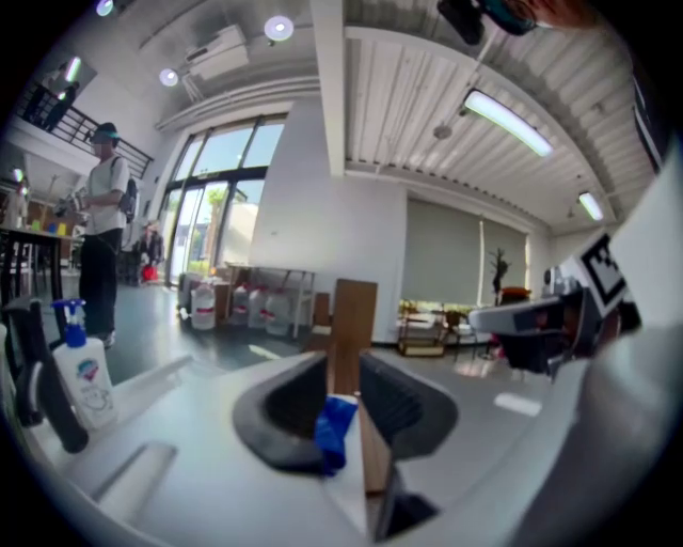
1. Between the surface at (251, 150) and the surface at (306, 154), what's closest to the camera?
The surface at (306, 154)
2. Please report the distance between the lens and the surface at (296, 337). (in m) Round it.
1.6 meters
3. What distance is the surface at (319, 183) from the camera at in m? Round it.
2.3 meters
4. Between the surface at (347, 152) and the surface at (319, 183), what's the distance in m? Round it.
0.6 meters
5. Could you figure out which of the surface at (283, 221) and the surface at (388, 139) is farther away?
The surface at (283, 221)
6. how far away is the surface at (388, 139) from the surface at (251, 150)
(in m) Round it.
3.0 meters
